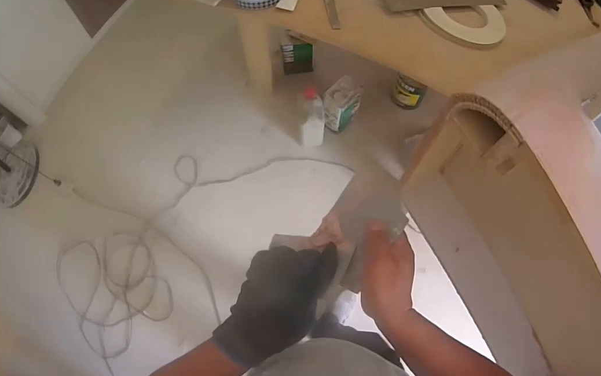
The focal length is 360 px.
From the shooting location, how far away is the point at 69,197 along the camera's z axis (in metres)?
1.511

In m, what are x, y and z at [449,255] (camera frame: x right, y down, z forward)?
(0.293, 0.128, 0.647)

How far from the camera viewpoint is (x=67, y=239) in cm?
144.4

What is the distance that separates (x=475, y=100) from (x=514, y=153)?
0.072 m

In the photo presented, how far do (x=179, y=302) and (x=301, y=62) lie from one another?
1.186m

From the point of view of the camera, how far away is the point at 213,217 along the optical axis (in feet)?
4.840

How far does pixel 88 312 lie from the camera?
1.331 meters

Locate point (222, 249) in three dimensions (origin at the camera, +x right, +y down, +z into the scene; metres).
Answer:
(-0.327, 0.249, 1.438)

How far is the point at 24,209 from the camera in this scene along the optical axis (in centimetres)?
150.5

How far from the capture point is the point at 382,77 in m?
1.544

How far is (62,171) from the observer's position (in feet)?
5.060

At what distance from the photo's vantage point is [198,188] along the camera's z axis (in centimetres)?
151.5

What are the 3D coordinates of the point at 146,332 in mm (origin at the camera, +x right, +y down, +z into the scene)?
(-659, 586, 1305)

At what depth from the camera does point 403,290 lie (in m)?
0.380
